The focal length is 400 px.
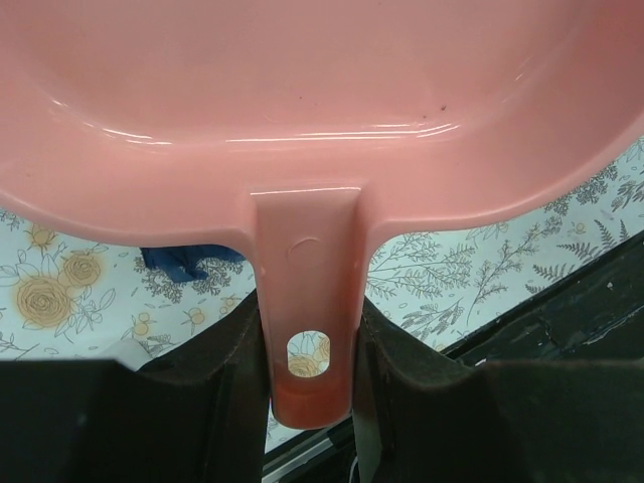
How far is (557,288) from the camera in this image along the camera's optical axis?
0.381 m

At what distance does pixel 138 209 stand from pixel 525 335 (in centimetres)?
40.6

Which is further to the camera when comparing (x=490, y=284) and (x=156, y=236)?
(x=490, y=284)

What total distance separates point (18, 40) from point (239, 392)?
9.4cm

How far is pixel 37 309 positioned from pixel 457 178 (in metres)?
0.348

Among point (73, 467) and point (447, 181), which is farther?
point (447, 181)

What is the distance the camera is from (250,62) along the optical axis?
9.2 centimetres

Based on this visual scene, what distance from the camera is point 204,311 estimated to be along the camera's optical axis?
335mm

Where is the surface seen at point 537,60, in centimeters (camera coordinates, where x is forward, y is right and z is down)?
(9.0, 5.2, -4.2)

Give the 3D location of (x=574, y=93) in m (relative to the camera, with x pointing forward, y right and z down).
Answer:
(0.083, 0.055, -0.032)

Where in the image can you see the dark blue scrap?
(186,262)

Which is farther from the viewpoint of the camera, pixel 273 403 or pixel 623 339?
pixel 623 339

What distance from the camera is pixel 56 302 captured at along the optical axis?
1.038 feet

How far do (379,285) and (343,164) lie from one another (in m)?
0.267

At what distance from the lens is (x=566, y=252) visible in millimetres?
370

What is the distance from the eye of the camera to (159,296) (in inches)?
12.86

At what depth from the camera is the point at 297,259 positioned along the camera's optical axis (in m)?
0.095

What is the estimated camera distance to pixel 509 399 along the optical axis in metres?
0.033
